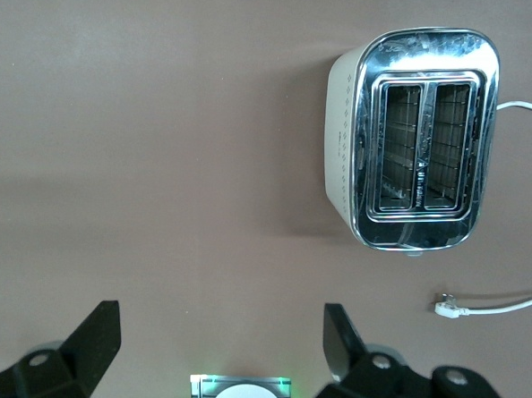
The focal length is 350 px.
**Forward distance along the approach axis, fingertips to the toaster @ [420, 139]?**
~22.9cm

**What's the image-vertical offset of the toaster @ [420, 139] from the gripper's line in the wrist camera?**
8.4cm up

**do i go right to grab the toaster @ [420, 139]? Write 1 for yes and 0 for no.**
1

